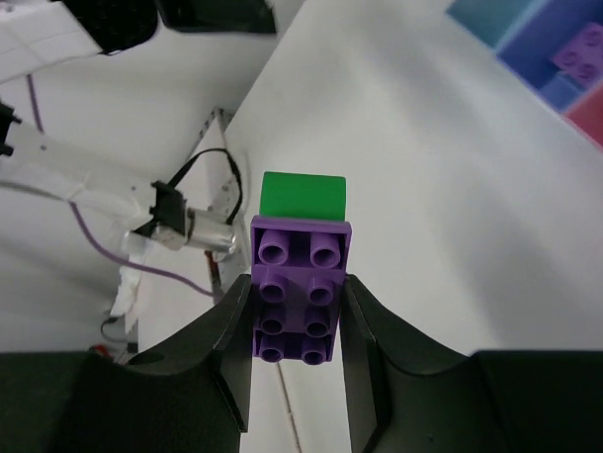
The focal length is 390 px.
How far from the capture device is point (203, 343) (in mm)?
84

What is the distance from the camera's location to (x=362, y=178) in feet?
1.517

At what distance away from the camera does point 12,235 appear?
3.463ft

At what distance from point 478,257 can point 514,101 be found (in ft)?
0.457

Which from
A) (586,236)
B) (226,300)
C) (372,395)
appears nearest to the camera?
(372,395)

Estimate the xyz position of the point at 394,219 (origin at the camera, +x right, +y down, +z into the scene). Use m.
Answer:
(0.099, -0.008, 0.411)

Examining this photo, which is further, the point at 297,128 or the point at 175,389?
the point at 297,128

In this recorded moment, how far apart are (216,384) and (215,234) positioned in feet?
1.928

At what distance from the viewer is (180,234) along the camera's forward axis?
23.62 inches

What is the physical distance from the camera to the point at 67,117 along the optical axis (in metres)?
0.819

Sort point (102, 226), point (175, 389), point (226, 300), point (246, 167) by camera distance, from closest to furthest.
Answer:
point (175, 389), point (226, 300), point (246, 167), point (102, 226)

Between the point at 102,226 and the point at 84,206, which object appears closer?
the point at 84,206

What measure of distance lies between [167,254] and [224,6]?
2.576 feet

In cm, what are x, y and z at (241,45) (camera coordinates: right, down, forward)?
(-12.3, -37.3, 79.6)

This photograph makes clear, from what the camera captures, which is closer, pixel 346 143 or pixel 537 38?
pixel 537 38

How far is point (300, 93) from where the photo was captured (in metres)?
0.611

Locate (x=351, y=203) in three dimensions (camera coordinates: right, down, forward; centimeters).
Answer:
(6.0, -2.8, 47.0)

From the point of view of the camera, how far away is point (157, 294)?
3.031 ft

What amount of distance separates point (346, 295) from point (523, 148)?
0.273m

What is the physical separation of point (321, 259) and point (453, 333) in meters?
0.257

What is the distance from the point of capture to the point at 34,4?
11.77 inches

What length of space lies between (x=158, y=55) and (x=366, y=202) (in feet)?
1.878

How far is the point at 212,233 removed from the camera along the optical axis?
645 millimetres
